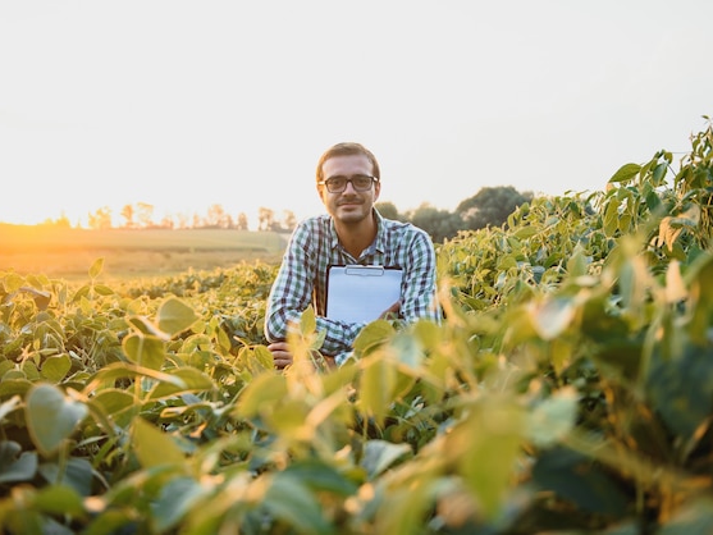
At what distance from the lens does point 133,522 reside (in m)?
0.48

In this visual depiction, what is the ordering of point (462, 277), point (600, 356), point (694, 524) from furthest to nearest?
point (462, 277)
point (600, 356)
point (694, 524)

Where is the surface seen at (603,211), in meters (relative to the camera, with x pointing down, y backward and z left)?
(-0.16, -1.70, -0.72)

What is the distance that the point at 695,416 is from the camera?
0.36 m

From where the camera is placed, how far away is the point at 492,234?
9.67 feet

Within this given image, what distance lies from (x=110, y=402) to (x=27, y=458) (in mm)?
95

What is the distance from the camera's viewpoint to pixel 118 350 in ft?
4.98

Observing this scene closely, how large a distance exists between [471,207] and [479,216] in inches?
17.0

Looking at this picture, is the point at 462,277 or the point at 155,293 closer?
the point at 462,277

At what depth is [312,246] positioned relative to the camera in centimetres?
329

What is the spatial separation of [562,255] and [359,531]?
1.48m

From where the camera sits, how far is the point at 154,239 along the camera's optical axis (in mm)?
30866

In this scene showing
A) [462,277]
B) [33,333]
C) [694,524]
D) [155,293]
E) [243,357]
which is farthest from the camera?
[155,293]

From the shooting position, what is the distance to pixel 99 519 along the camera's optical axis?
0.40 m

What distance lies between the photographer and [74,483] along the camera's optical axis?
0.55 meters

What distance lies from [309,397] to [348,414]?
0.03 metres

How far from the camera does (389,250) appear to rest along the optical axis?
3301 mm

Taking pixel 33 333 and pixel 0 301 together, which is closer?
pixel 33 333

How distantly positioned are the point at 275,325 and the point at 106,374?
2420mm

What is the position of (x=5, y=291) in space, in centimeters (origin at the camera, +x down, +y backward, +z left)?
(7, -164, 100)

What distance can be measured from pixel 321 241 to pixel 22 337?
2040 mm

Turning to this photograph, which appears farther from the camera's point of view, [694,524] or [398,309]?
[398,309]

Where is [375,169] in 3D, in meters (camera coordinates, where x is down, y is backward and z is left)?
(-0.60, -3.55, -0.12)
